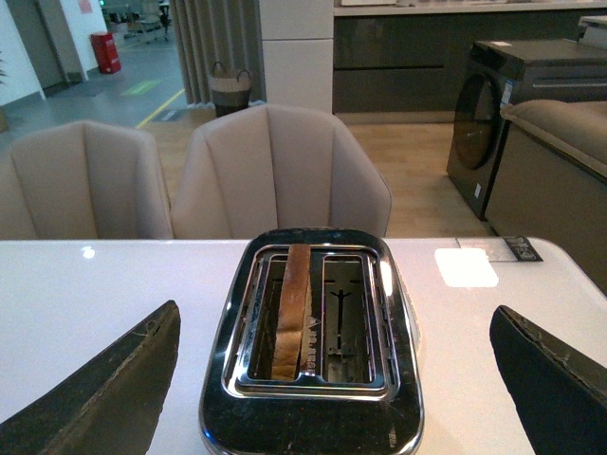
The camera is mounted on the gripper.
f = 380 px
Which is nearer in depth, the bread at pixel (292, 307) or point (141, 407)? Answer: Point (141, 407)
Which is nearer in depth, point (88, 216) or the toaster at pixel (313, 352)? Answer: The toaster at pixel (313, 352)
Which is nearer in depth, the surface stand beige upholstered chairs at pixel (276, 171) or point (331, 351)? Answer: Point (331, 351)
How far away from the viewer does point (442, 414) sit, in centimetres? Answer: 42.4 centimetres
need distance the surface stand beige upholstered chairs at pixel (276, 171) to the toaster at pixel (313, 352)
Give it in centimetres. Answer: 67.6 centimetres
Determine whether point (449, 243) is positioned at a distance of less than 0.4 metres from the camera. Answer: No
